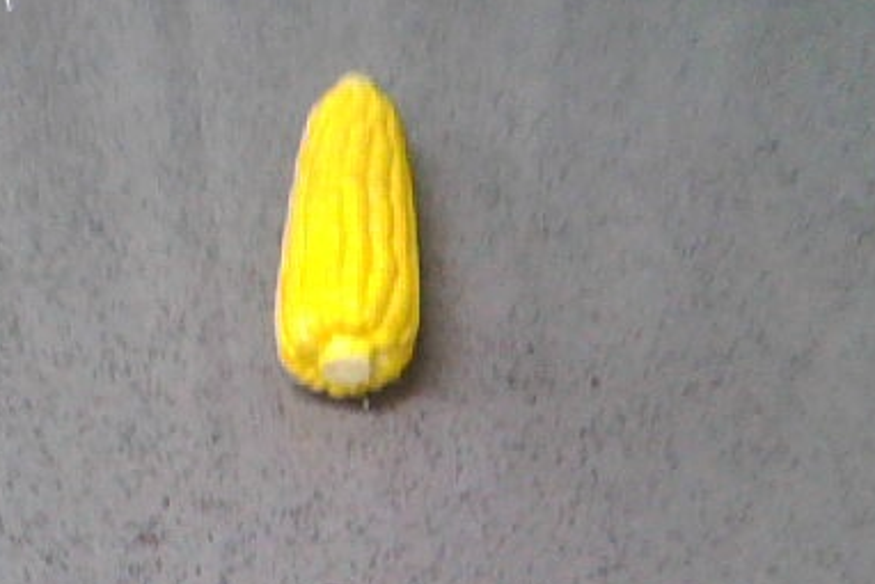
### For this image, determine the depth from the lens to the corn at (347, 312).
About 372 millimetres.

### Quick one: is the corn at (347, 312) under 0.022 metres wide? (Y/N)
N.

